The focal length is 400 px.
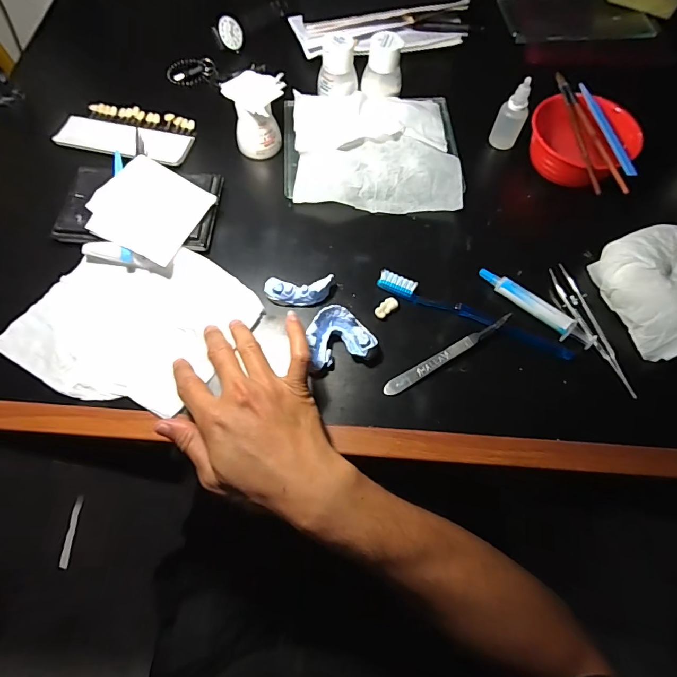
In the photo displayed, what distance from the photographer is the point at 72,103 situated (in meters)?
0.557

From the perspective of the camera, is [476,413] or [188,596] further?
[188,596]

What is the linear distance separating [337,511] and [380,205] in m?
0.316

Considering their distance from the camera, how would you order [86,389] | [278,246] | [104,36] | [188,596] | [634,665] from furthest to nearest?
[634,665], [104,36], [188,596], [278,246], [86,389]

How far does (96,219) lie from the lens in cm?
39.7

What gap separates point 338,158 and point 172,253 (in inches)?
8.12

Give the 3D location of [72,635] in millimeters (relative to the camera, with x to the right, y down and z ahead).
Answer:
(-651, 727, 981)

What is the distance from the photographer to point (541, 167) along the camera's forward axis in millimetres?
445

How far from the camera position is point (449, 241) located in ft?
1.381

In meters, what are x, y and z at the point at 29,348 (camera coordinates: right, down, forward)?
(-0.282, 0.009, 0.366)

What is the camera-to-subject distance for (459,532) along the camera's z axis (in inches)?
11.72

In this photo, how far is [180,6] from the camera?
608 millimetres

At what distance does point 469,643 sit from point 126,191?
490 mm

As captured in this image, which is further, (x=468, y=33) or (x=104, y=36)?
(x=104, y=36)

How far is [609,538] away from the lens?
1089 millimetres

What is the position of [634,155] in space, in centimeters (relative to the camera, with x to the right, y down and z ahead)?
(30.0, -18.6, 40.7)

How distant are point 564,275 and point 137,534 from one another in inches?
47.99

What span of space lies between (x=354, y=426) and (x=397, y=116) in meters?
0.357

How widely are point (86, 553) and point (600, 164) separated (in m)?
1.368

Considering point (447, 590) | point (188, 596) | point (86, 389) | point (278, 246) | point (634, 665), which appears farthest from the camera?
point (634, 665)

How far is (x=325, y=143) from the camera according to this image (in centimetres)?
44.4

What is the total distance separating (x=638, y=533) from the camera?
1018 mm

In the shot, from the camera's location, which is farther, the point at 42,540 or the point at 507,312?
the point at 42,540
